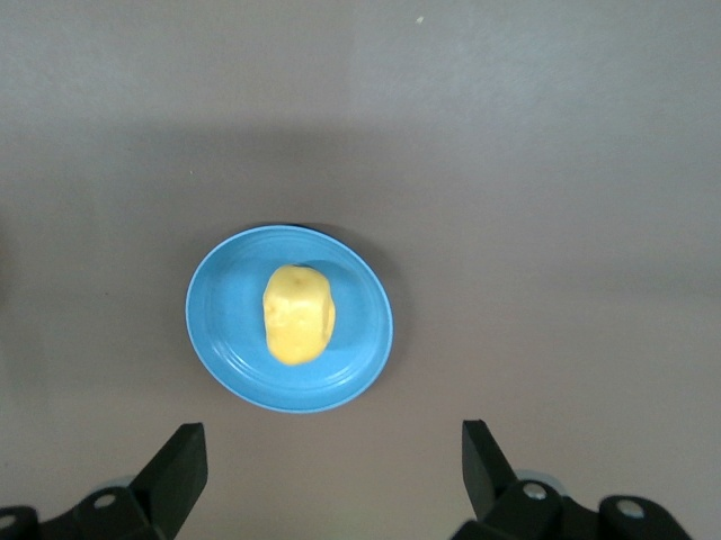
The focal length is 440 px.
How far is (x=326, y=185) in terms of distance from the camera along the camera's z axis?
38.8cm

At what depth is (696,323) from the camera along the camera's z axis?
0.41 meters

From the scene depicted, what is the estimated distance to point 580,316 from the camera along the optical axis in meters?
0.41

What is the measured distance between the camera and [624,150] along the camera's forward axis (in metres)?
0.36

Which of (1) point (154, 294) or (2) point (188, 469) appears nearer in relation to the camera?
(2) point (188, 469)

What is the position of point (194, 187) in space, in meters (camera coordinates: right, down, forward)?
(-0.155, -0.078, 0.398)

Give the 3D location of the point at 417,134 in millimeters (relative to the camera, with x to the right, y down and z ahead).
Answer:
(46, -116, 367)

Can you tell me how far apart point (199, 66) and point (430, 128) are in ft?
0.66

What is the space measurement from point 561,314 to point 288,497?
37.9 cm

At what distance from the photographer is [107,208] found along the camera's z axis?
412 millimetres

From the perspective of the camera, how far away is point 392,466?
0.49 m

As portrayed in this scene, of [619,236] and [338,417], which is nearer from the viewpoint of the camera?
[619,236]

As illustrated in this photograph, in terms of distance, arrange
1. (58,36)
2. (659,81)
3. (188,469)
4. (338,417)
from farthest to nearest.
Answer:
(338,417) > (58,36) > (659,81) > (188,469)

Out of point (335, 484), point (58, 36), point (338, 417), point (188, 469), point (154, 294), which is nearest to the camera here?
point (188, 469)

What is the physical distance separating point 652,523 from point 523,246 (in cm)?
32.4

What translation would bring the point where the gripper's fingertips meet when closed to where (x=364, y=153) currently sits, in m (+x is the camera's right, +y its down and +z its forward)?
(0.012, -0.162, 0.212)

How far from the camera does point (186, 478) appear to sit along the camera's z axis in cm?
13.2

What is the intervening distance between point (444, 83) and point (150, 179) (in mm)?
274

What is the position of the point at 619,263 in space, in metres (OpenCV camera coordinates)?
(0.232, -0.007, 0.392)

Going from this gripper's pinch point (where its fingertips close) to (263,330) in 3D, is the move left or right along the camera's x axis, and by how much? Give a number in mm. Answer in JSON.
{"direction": "left", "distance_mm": 90}

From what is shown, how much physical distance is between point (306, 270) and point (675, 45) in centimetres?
34.3

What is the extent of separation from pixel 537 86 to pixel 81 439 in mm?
614

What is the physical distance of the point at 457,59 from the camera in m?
0.34

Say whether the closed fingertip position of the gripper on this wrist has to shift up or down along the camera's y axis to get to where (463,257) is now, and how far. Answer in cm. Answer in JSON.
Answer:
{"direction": "up", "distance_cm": 7.3}

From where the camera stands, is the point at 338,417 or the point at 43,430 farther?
the point at 43,430

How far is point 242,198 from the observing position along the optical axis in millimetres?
398

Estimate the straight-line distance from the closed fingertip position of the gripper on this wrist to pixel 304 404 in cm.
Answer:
30.4
